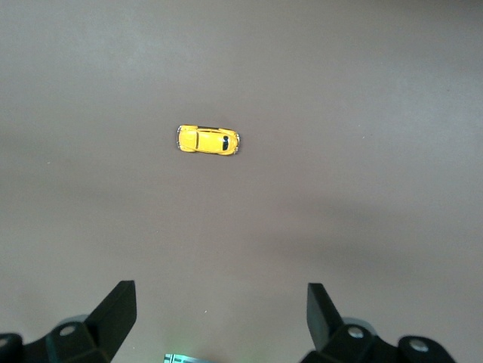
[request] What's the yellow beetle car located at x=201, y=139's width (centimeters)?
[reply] 4.6 cm
